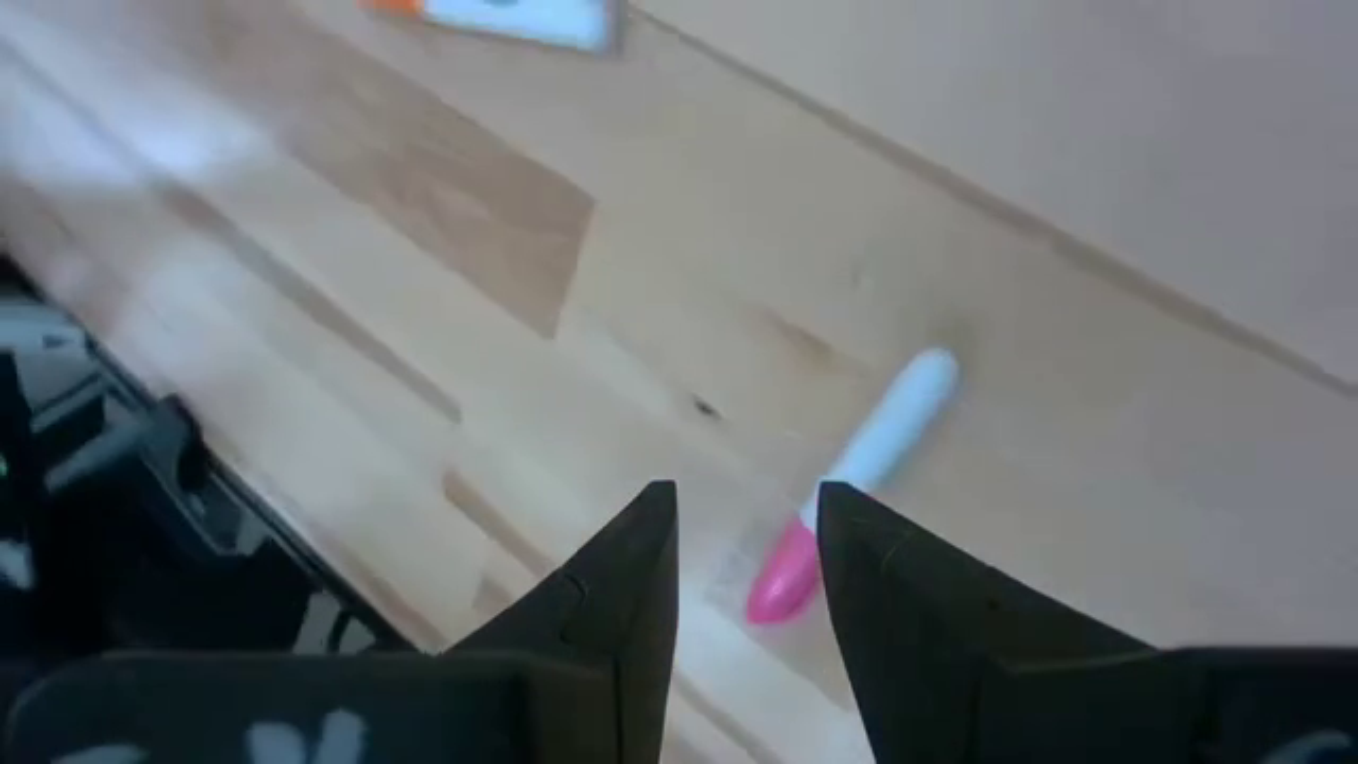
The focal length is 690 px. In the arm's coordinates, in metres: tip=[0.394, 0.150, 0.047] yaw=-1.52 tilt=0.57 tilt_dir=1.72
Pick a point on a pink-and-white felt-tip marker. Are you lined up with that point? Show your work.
Pink-and-white felt-tip marker: at (921, 389)
Where the gripper would land: (864, 386)
Offset right in the picture ≈ 0.013 m
Offset up in the picture ≈ 0.004 m
Picture right, in the arm's axes = (cos(yaw), sin(yaw)) = (cos(-1.52), sin(-1.52)) = (0.051, -0.999)
Picture up, in the arm's axes = (-sin(yaw), cos(yaw)) = (0.999, 0.051)
Move = offset right × picture right + offset up × picture up = 0.013 × (0.051, -0.999) + 0.004 × (0.999, 0.051) = (0.005, -0.013) m
Goal = tip + move = (0.394, 0.150) + (0.005, -0.013) = (0.399, 0.137) m
Distance to move = √(0.005² + (-0.013)²) = 0.014 m
Lined up (within 0.02 m)? 0.014 < 0.02, so yes
